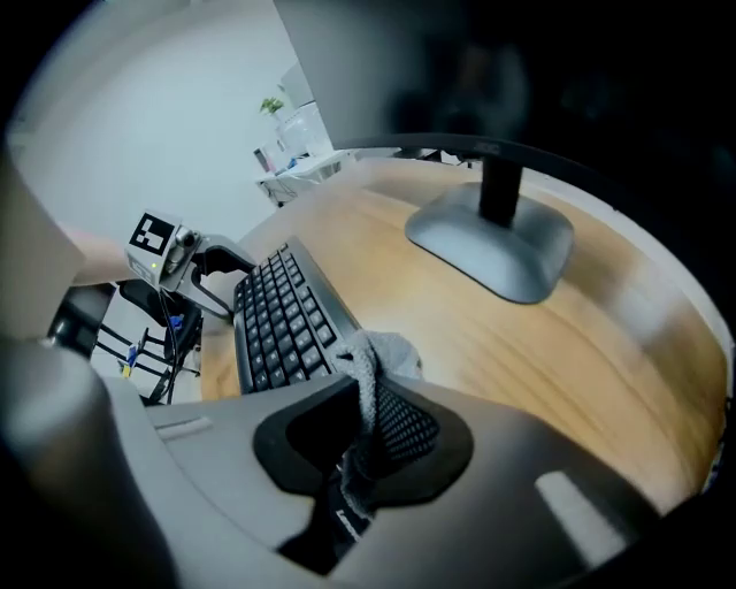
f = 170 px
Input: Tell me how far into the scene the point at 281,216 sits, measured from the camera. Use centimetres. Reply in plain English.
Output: The point at 281,216 appears at a camera distance of 40.9 cm.
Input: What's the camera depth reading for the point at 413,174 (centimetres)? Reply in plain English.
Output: The z-distance from the camera to the point at 413,174 is 32.9 cm.
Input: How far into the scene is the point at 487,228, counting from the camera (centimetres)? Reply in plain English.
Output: The distance between the lens and the point at 487,228 is 17.4 cm.
